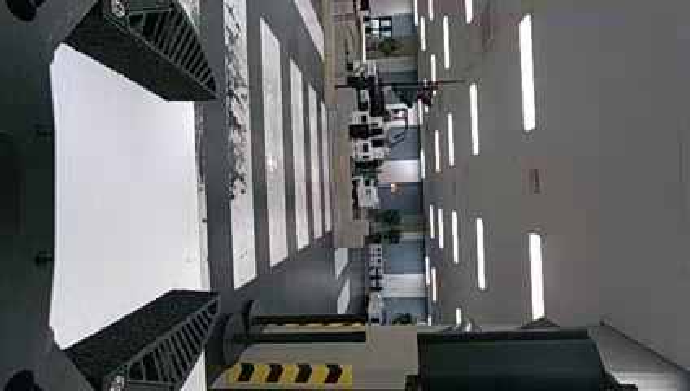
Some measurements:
Query: need distance point (288, 33) to point (298, 176)
A: 337 cm
B: 82 cm
C: 166 cm
D: 40 cm
Result: C
Query: I'd like the distance from the camera to point (267, 300).
A: 303 cm
B: 192 cm
Result: A
Query: So how far away from us is point (298, 176) in this picture?
A: 782 cm
B: 425 cm
Result: B
Query: I need the actual distance from point (609, 326) to point (213, 212), not the on-screen one.
A: 297 cm
B: 159 cm
Result: A
Query: Can you tell how far point (391, 227) is from the camera?
A: 1326 cm
B: 4468 cm
C: 2434 cm
Result: A
Query: Estimate depth: point (609, 326).
A: 127 cm
B: 265 cm
C: 1141 cm
D: 549 cm
Result: B
Query: Please report the distance between the lens and point (171, 111).
A: 53 cm
B: 29 cm
Result: A
Query: What's the 3D distance point (267, 300) to point (171, 111)?
A: 563 cm
B: 274 cm
C: 65 cm
D: 133 cm
Result: B
